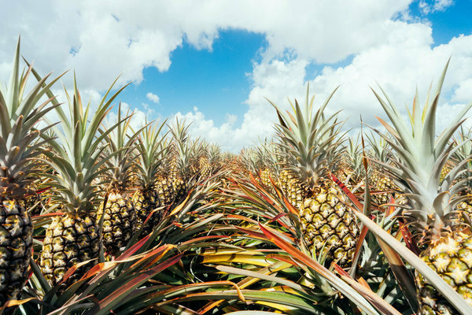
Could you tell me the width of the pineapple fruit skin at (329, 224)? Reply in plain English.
The span of the pineapple fruit skin at (329, 224) from edge to edge is 12.7 cm.

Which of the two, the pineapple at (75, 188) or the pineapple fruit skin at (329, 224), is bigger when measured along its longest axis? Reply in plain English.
Between the pineapple at (75, 188) and the pineapple fruit skin at (329, 224), the physically larger object is the pineapple.

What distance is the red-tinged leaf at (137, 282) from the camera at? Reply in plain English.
The scene depth at the red-tinged leaf at (137, 282) is 47.4 cm.

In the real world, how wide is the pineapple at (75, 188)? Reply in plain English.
The pineapple at (75, 188) measures 10.3 cm across.

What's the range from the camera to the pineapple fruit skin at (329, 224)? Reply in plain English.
The pineapple fruit skin at (329, 224) appears at a camera distance of 62.3 cm.

